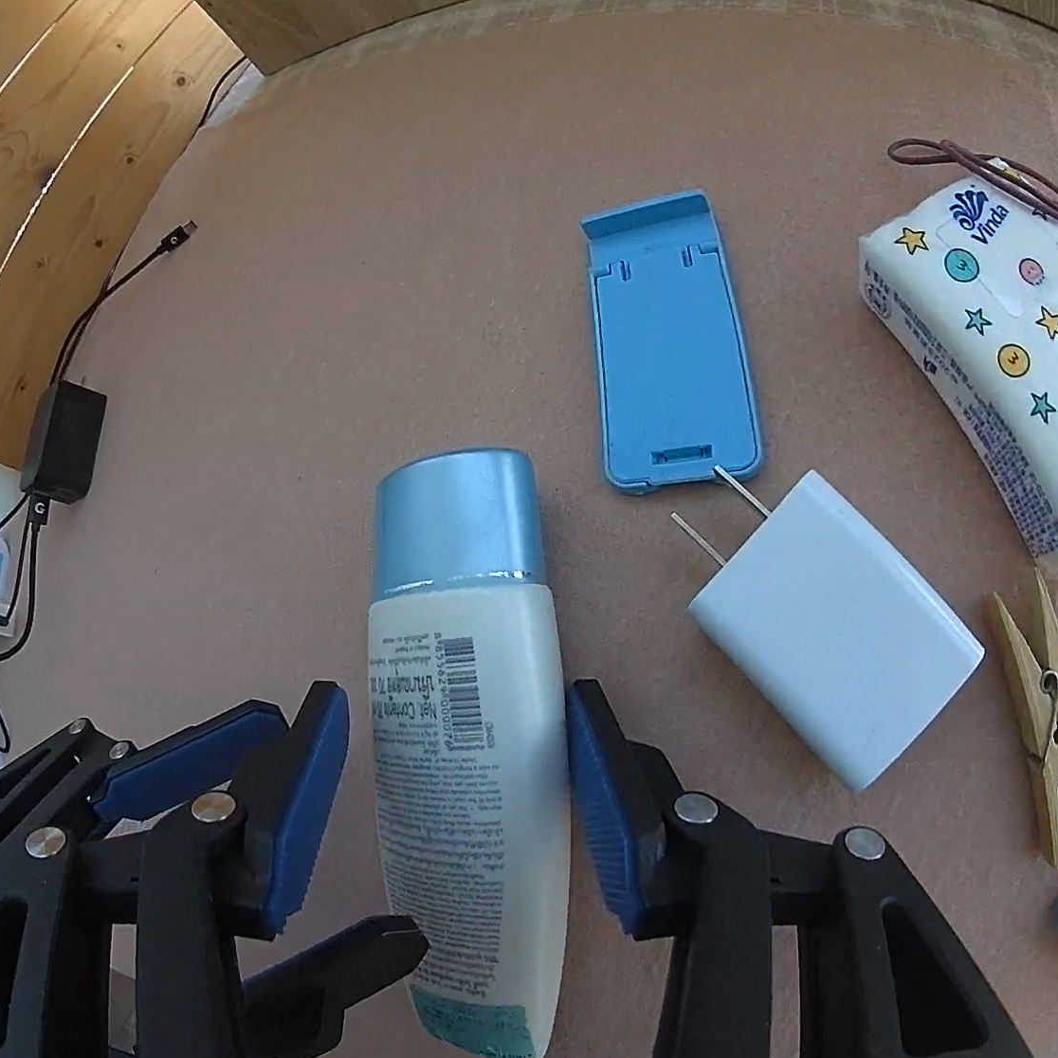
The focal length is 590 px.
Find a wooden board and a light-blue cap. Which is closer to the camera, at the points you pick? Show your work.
Wooden board: pixel (99, 197), depth ≈ 34.3 cm
Light-blue cap: pixel (457, 518), depth ≈ 11.6 cm
Compare the depths: 11.6 < 34.3
Closer: light-blue cap
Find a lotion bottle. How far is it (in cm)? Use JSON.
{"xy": [467, 684], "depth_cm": 10.8}
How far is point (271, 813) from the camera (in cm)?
7.6
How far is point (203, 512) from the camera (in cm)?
21.9
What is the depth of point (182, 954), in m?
0.049
